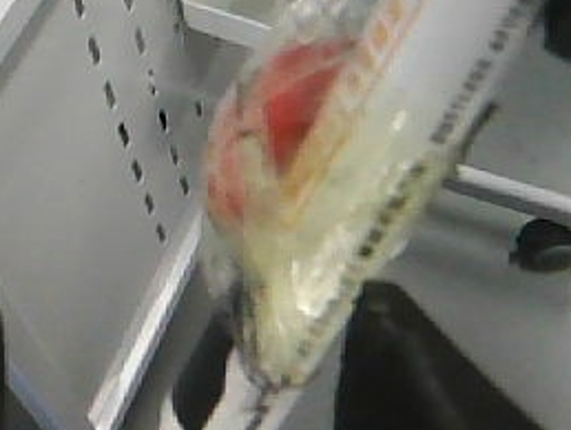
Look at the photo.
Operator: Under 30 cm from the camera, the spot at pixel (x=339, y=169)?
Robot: yes
